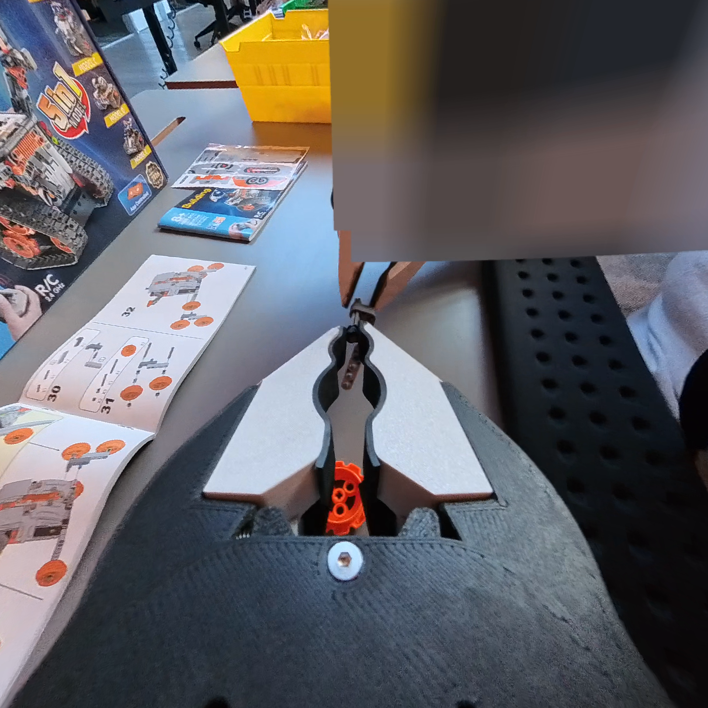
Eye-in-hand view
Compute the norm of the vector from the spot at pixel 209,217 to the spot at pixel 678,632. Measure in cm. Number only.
48.8
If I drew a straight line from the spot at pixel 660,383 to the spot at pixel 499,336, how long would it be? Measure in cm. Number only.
10.5
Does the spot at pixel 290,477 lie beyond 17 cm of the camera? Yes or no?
no
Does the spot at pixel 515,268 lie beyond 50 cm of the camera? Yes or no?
no
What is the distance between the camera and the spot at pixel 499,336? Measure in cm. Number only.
23.5
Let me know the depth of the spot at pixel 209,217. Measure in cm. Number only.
36.0
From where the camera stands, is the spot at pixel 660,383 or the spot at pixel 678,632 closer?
spot at pixel 678,632
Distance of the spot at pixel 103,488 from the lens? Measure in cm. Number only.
18.4
